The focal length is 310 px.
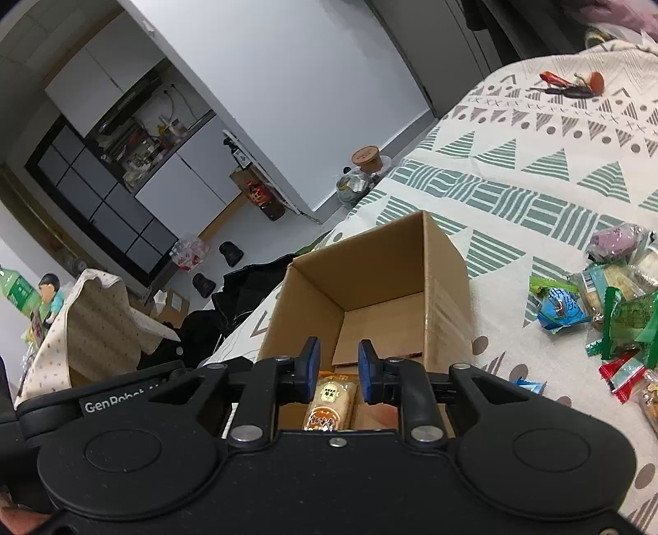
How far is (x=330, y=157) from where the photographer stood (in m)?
1.40

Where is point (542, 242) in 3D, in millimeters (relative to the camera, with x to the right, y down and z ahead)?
(204, -28, 257)

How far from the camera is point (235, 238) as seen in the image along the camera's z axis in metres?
2.05

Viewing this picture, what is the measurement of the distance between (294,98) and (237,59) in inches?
12.73

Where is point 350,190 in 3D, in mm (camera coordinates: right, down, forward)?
(56, -347, 1311)

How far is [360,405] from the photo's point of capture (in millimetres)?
262

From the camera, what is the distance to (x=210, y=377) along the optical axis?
81mm

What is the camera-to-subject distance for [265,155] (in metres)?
1.28

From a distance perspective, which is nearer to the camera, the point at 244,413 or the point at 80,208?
the point at 244,413

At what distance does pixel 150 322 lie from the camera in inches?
33.00

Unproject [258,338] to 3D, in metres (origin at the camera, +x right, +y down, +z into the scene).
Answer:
(-0.114, 0.096, 0.421)

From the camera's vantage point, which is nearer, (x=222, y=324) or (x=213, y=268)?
(x=222, y=324)

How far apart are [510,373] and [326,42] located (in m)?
1.50

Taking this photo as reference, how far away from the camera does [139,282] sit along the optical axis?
8.695ft

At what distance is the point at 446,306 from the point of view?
19.3 cm

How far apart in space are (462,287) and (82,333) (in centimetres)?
107.7

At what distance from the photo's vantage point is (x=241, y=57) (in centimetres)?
102.4

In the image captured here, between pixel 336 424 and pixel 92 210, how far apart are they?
10.332 feet

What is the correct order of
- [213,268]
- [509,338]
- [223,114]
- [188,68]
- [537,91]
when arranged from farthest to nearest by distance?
1. [213,268]
2. [223,114]
3. [188,68]
4. [537,91]
5. [509,338]

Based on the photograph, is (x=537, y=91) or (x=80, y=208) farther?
(x=80, y=208)

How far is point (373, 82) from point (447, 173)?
1222 millimetres

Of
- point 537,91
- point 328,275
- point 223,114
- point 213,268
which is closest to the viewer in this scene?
point 328,275

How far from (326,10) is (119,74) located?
1.81 m
